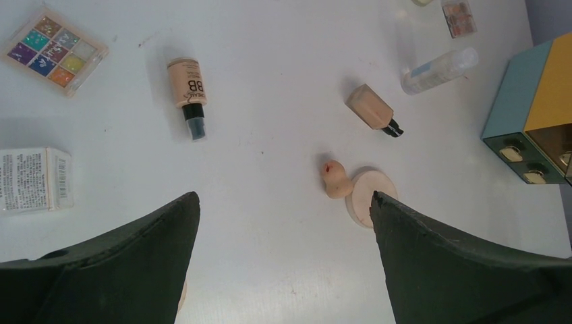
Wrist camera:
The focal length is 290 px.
so is the colourful palette at (50, 48) left of the tool tip or what
Answer: Yes.
so is the small white carton at (34, 168) left of the tool tip or what
Answer: Yes.
Project the fingertip-to-small white carton at (34, 168) vector onto the approach axis: how long is it?
Answer: About 3 in.
